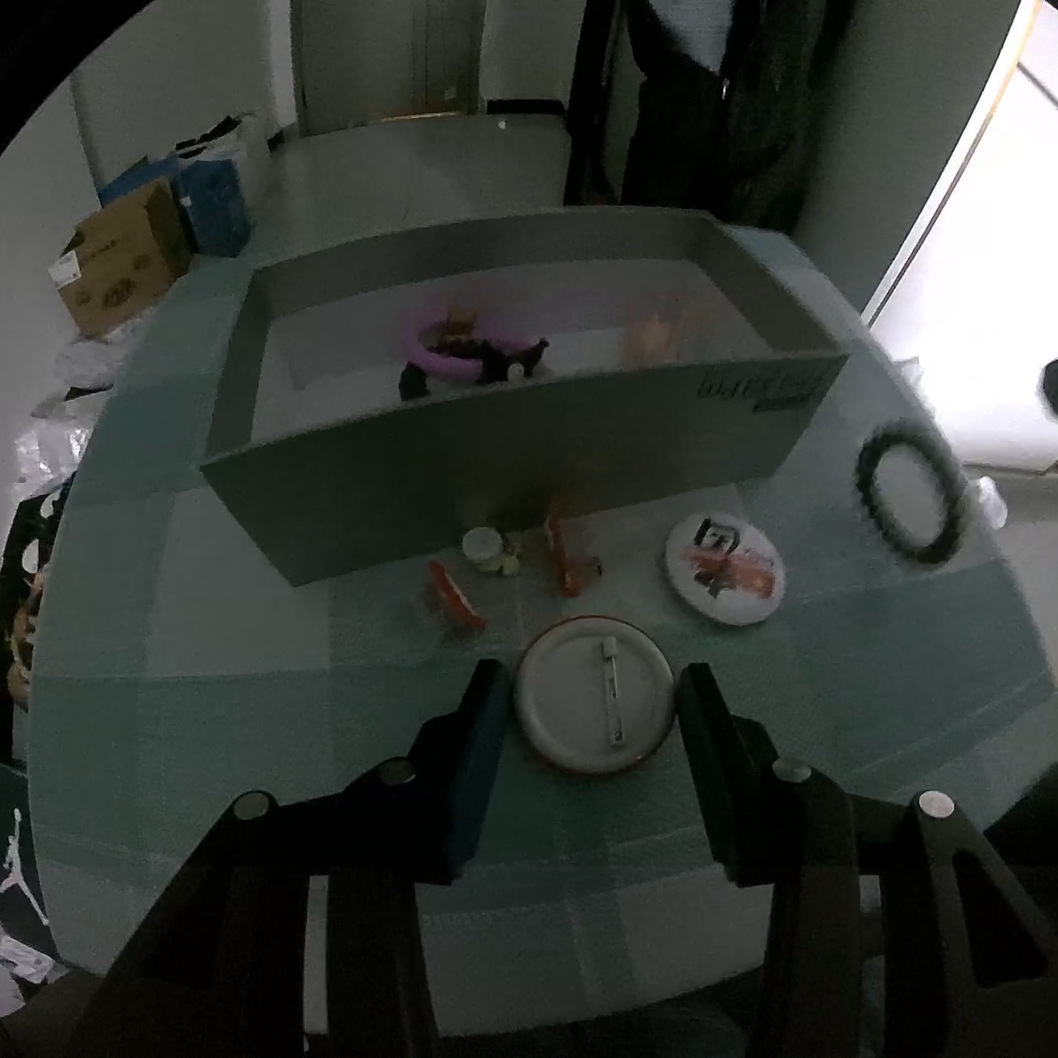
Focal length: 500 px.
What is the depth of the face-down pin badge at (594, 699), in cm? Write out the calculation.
Real size ≈ 3.9 cm
Edge pixels: (594, 616), (594, 775)
Apparent size = 775 - 616 = 159 px
Depth = focal length × real size / apparent size = 500 × 3.9 / 159 = 12.3 cm
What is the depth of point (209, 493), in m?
0.15
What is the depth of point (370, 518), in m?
0.12
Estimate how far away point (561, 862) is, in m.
0.11
